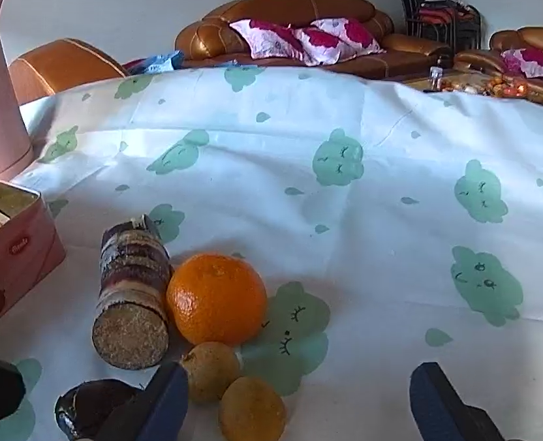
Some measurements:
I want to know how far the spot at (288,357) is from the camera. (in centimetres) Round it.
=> 17 centimetres.
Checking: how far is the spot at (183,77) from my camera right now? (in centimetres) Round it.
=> 41 centimetres.
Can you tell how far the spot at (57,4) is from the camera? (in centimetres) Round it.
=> 194 centimetres.
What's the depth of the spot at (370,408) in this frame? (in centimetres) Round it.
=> 15 centimetres.
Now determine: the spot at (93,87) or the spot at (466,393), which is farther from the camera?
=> The spot at (93,87).
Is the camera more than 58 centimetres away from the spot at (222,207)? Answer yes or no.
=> No.
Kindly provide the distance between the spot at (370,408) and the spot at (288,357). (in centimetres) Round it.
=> 4 centimetres.
